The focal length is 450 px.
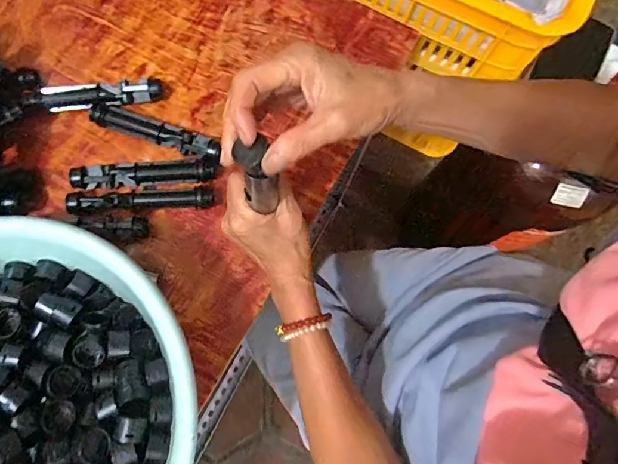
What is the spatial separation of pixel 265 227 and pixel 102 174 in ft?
0.627

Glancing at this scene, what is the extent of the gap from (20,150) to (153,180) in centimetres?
15.4

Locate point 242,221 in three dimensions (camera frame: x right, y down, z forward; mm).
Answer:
(-57, -9, 368)

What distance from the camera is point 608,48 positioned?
2.130 ft

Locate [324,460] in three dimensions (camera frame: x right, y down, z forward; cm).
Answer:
(0.9, 17.7, 35.5)

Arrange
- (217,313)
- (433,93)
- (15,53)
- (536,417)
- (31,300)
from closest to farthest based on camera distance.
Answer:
(536,417) < (433,93) < (31,300) < (217,313) < (15,53)

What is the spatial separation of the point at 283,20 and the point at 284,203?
25.8 cm

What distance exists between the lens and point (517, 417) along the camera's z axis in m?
0.271

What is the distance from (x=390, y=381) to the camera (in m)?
0.422

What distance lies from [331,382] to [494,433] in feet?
0.450

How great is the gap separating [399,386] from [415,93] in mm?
252

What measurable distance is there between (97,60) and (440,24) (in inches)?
15.38

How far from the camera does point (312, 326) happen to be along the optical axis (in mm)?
380

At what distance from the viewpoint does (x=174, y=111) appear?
473 millimetres

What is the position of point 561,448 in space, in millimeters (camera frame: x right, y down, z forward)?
(126, 110, 248)

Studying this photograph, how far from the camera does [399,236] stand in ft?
2.869

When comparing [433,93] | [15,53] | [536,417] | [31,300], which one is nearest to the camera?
[536,417]

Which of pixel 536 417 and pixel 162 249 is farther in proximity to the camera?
pixel 162 249

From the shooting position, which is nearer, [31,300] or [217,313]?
[31,300]

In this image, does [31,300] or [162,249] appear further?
[162,249]

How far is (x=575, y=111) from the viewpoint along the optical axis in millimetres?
351

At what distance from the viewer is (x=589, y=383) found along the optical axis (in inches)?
9.48

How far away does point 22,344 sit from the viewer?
1.146ft
